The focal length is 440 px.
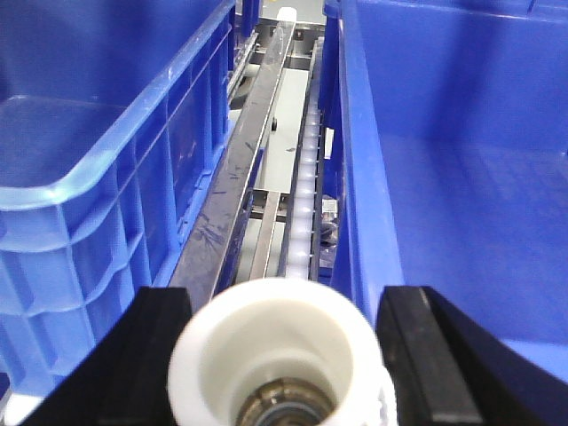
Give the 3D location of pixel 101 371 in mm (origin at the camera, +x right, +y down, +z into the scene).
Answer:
(-33, 31, 80)

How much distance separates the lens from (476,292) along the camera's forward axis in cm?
39.4

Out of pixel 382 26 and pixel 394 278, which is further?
pixel 382 26

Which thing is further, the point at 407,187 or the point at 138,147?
the point at 407,187

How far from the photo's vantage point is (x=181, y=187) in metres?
0.397

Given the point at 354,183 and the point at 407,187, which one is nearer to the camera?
the point at 354,183

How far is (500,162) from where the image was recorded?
21.80 inches

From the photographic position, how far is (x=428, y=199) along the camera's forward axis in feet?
1.622

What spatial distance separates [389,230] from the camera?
20.8cm

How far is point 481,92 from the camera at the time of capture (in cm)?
54.9

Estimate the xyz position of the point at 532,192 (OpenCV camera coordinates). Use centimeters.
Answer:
(28.4, -0.8, 51.5)

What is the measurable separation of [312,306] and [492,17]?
50.9cm

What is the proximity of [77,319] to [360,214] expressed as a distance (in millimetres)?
169

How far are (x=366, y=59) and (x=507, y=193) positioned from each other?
224mm

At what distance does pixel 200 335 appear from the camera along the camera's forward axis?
9.1cm

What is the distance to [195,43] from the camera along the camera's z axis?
1.268 ft

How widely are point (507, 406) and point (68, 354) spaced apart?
0.270m

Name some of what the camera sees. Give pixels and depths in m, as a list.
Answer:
- steel bar (235, 186): 0.478 m
- white cylinder (267, 347): 0.102 m
